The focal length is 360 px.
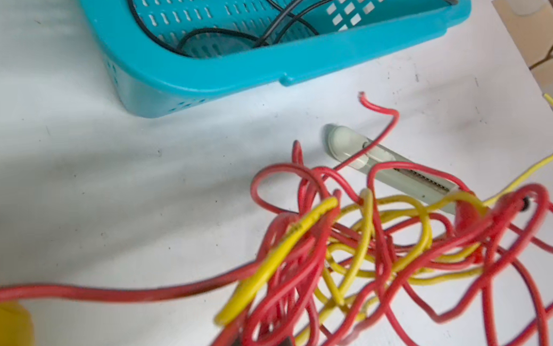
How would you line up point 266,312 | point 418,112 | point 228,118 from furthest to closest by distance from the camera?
1. point 418,112
2. point 228,118
3. point 266,312

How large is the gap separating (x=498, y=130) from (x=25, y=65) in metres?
0.475

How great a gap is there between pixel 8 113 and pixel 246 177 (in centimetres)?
13.8

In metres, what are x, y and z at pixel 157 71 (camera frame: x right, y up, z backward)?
(-0.038, 0.030, -0.108)

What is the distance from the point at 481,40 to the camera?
0.494 meters

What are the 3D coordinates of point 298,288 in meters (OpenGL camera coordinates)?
(0.005, -0.028, -0.098)

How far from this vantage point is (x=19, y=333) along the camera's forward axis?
129 mm

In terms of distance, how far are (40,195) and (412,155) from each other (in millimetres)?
295

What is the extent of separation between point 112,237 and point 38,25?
4.84 inches

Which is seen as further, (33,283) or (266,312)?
(33,283)

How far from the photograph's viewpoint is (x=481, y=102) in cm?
44.0

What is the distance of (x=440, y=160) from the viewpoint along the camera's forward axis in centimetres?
35.8

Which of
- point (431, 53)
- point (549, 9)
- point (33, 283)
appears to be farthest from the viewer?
point (549, 9)

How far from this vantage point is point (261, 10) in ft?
0.946

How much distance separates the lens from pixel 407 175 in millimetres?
304

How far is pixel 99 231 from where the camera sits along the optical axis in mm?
182

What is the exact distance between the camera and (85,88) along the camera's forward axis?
19.8cm

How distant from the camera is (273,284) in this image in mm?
98

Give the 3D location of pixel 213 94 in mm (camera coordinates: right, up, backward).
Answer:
(-22, 25, -119)

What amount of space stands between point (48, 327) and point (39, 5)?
0.166 metres

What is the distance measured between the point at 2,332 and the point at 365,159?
0.239 metres

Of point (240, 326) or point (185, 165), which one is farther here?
point (185, 165)

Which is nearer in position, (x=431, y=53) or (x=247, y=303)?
(x=247, y=303)
